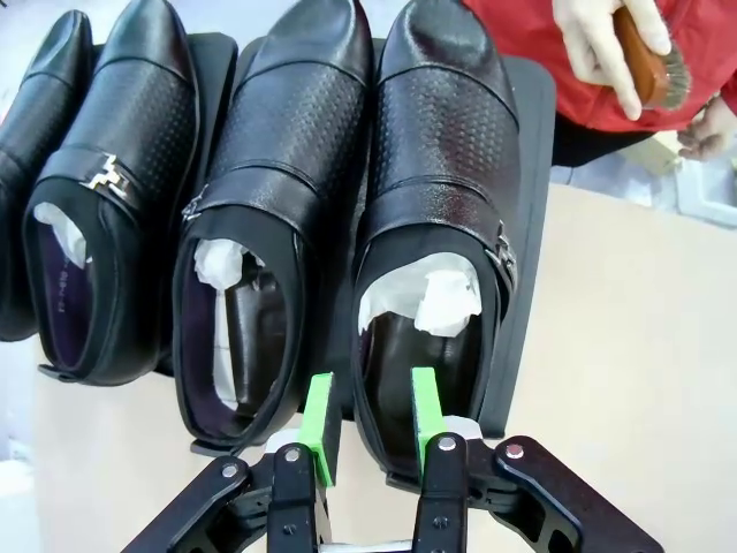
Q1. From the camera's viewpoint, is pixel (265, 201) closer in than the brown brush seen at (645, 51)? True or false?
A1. true

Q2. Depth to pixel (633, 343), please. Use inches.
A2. around 12.7 inches

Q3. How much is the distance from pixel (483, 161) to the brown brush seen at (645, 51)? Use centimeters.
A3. around 18.2 centimeters

